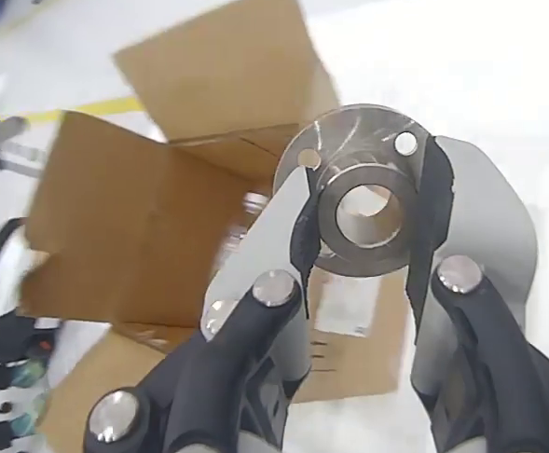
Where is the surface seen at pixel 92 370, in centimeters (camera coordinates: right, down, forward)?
(-18.5, 14.7, 52.2)

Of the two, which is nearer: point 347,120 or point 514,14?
point 347,120

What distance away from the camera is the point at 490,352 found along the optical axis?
0.231 ft

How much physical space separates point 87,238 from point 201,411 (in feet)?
1.727

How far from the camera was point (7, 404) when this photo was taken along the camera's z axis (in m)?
2.509

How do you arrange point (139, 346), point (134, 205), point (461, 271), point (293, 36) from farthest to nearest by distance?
point (134, 205) > point (139, 346) > point (293, 36) > point (461, 271)

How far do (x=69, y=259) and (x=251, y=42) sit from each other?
0.319m

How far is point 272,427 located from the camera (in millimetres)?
85

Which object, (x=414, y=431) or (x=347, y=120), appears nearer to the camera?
(x=347, y=120)

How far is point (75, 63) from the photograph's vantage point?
3549 mm

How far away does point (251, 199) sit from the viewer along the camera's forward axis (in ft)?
2.273

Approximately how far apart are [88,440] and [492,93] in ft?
1.586

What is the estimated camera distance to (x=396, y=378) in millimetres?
449

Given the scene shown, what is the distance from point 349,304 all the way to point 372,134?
0.309 m

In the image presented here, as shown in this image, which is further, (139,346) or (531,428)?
(139,346)

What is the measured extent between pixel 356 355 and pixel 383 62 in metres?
0.383

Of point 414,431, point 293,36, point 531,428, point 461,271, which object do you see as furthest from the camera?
point 414,431

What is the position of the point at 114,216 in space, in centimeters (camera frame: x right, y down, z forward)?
(-18.6, -1.2, 57.3)

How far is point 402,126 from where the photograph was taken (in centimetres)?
12.3

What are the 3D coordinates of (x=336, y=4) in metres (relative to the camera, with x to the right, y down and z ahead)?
(0.212, -0.848, 1.644)

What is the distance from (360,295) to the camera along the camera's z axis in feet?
1.370

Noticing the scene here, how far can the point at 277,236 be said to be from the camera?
0.105 metres

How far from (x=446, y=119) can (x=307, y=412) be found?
372mm
